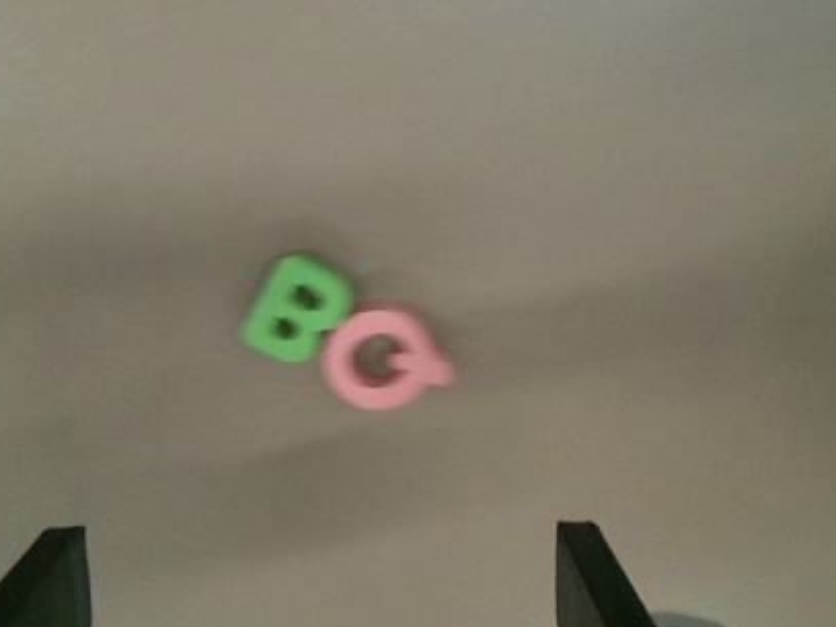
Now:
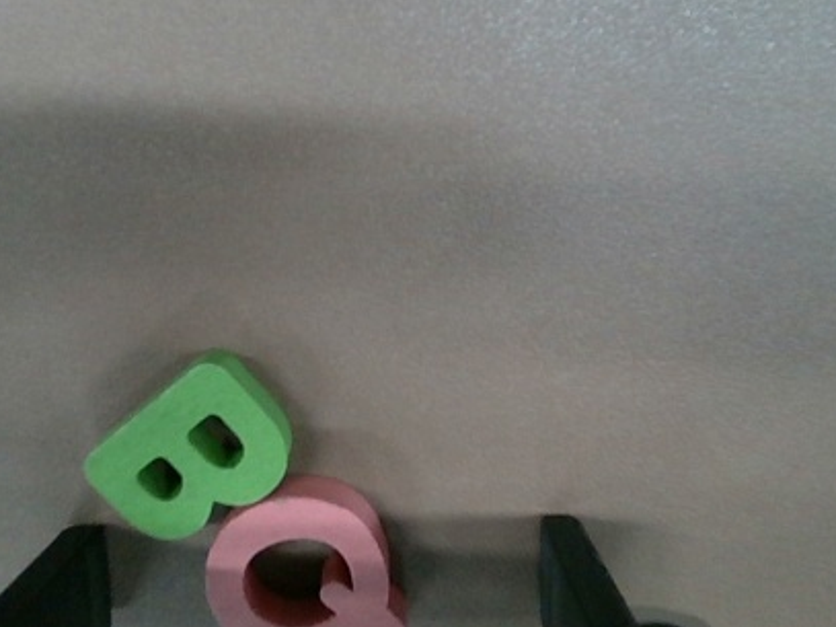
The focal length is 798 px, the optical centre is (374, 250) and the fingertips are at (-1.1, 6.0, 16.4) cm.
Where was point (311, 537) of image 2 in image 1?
[376, 332]
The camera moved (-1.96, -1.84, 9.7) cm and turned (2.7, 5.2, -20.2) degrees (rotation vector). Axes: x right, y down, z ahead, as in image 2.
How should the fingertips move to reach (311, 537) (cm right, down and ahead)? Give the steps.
Match in image 1: (376, 332)
Lens distortion: small
With the camera's turn undone = (376, 332) rotated by (-2.7, -5.2, 20.2) degrees = (269, 353)
Disparity in y = 353 - 537 = -184 px
Pixels from centre = 353 - 250 = 103 px
Depth = (focal length × move down - pixels from centre × move ahead) / disparity = (798 × (-1.84) - 103 × 9.7) / (-184) = (-1468.32 - 999.1) / (-184) = -2467.42 / (-184) = 13.4 cm
Right of the camera = (x - centre x) × depth / focal length = (311 - 374) × 13.4 / 798 = -1.1 cm
Down from the camera = (y - centre y) × depth / focal length = (537 - 250) × 13.4 / 798 = 4.8 cm
Offset = (right, down, depth) - fingertips = (-1.1, 4.8, 13.4) - (-1.1, 6.0, 16.4) = (0.0, -1.2, -3.0) cm
Would closing now pinch that exact spot? maybe
